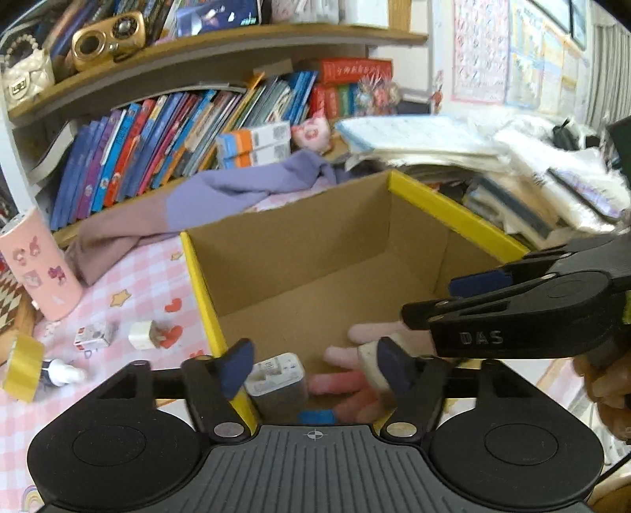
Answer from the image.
1. please estimate depth for the spot at <178, 337>
1. 29.7 cm
2. 56.0 cm
1
2. please estimate depth for the spot at <282, 197>
1. 103.9 cm
2. 53.2 cm
2
3. please estimate depth for the spot at <310, 132>
1. 54.3 cm
2. 195.9 cm
3. 103.2 cm
1
